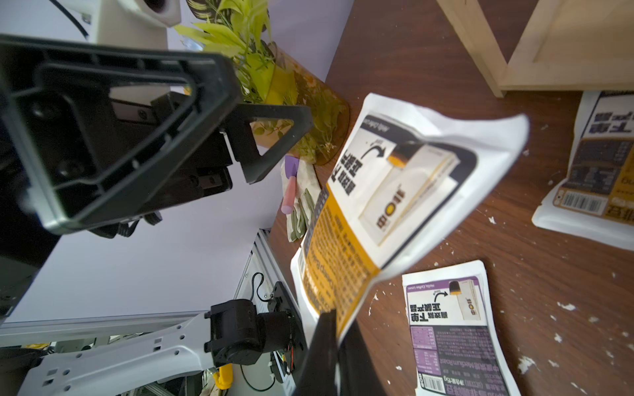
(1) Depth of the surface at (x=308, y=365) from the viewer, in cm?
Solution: Approximately 6.6 centimeters.
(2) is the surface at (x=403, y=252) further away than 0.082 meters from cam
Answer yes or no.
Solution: no
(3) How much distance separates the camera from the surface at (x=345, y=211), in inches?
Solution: About 3.7 inches.
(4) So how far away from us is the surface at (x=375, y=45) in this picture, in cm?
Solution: It's about 41.7 centimeters away.
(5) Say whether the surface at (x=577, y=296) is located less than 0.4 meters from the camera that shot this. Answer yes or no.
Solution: yes
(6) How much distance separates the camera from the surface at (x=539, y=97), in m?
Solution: It's roughly 0.208 meters from the lens.
